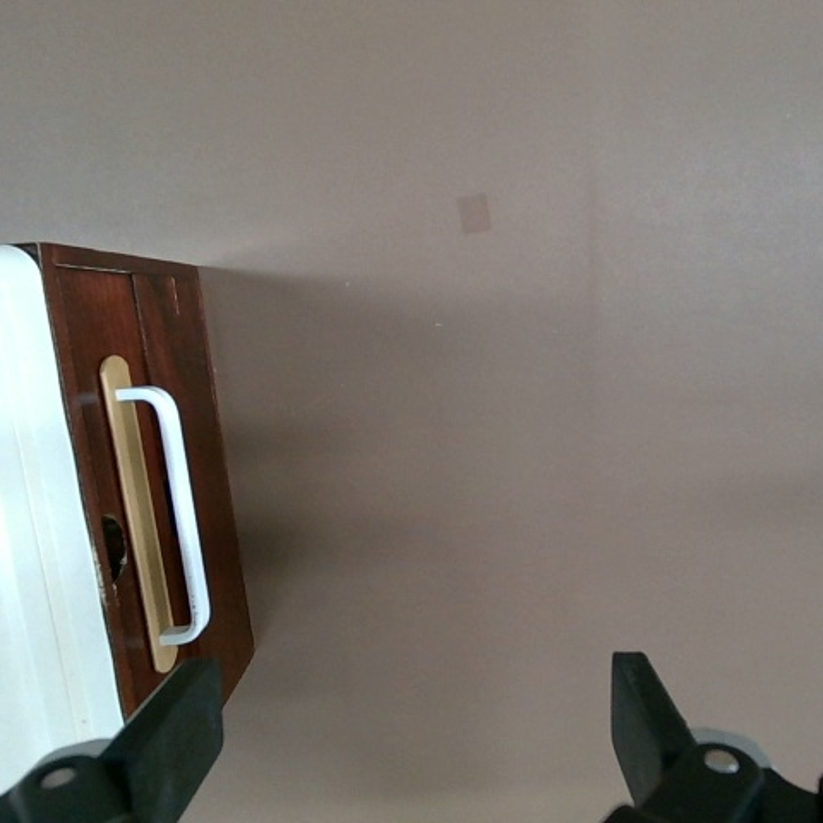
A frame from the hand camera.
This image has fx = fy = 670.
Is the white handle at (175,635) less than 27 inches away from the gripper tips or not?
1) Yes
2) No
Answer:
1
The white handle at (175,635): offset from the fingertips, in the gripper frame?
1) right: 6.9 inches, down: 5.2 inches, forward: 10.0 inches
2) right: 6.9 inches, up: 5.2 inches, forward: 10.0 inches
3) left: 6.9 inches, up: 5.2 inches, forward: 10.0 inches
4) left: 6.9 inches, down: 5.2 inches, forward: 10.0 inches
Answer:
4
